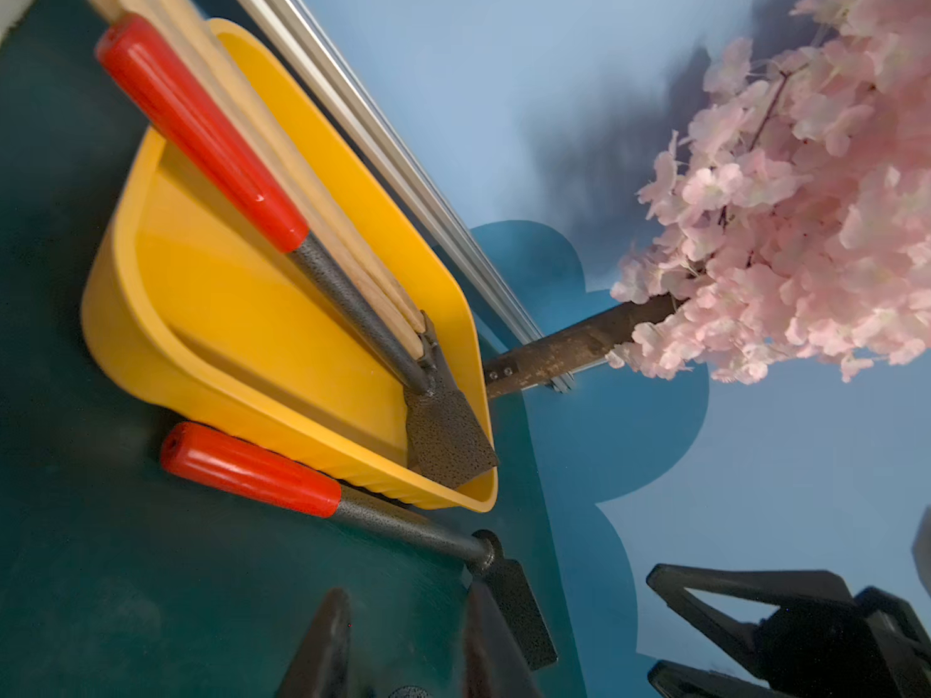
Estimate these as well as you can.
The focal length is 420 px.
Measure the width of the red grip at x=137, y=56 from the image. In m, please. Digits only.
0.023
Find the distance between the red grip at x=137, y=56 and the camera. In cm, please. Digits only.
15.7
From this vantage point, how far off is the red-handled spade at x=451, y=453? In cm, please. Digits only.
37.5
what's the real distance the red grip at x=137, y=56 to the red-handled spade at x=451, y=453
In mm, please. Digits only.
320
